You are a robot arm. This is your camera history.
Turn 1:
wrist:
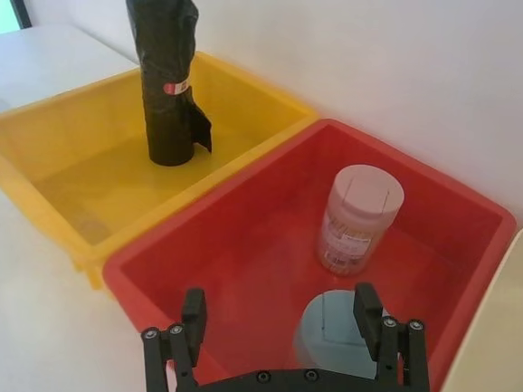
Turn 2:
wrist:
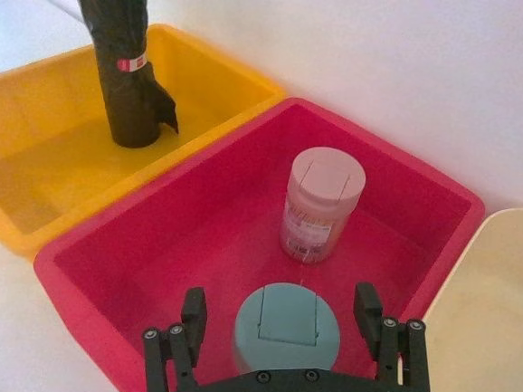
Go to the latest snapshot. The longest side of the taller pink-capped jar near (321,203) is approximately 88 mm.
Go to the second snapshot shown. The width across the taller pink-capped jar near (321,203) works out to 46 mm.
